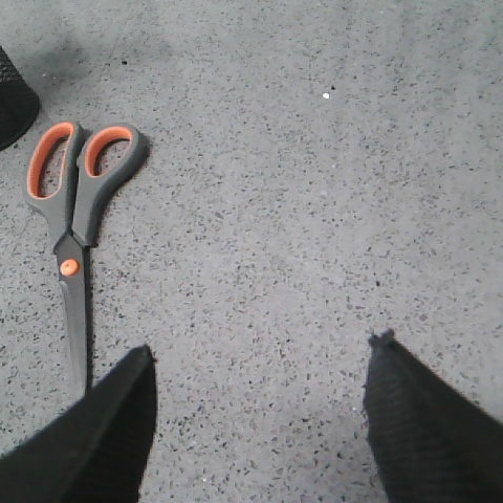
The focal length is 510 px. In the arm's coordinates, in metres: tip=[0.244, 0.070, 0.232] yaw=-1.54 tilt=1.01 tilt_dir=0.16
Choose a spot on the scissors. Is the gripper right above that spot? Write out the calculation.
Scissors: at (73, 209)
Going straight down, the gripper lands at: (330, 486)
Offset right in the picture ≈ -0.138 m
Offset up in the picture ≈ 0.162 m
Picture right, in the arm's axes = (cos(yaw), sin(yaw)) = (cos(-1.54), sin(-1.54)) = (0.031, -1.000)
Picture up, in the arm's axes = (-sin(yaw), cos(yaw)) = (1.000, 0.031)
Move = offset right × picture right + offset up × picture up = -0.138 × (0.031, -1.000) + 0.162 × (1.000, 0.031) = (0.158, 0.143) m
Target = tip + move = (0.244, 0.070) + (0.158, 0.143) = (0.402, 0.213) m
Distance to move = √(0.158² + 0.143²) = 0.213 m
Lined up (within 0.02 m)? 0.213 ≥ 0.02, so no
